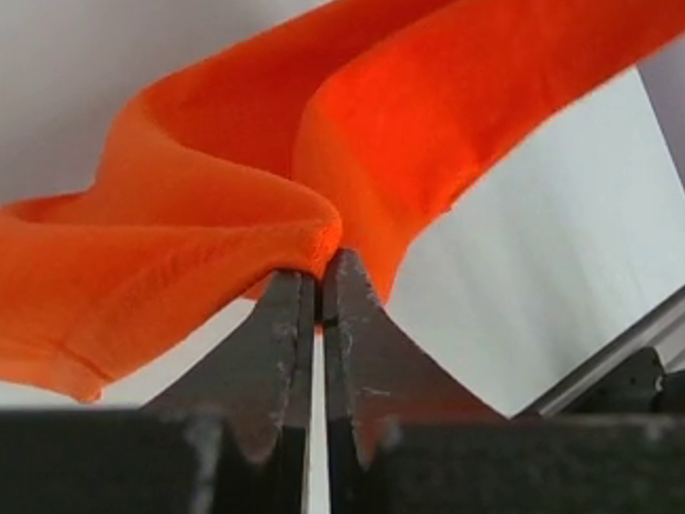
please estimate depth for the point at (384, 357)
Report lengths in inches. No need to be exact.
Approx. 4 inches.

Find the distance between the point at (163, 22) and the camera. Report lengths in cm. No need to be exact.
Approx. 55 centimeters.

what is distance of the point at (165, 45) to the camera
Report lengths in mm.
Approx. 546 millimeters.

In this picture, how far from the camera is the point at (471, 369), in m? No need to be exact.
Approx. 0.67 meters.

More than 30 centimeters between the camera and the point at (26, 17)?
Yes.

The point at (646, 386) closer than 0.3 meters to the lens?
No.

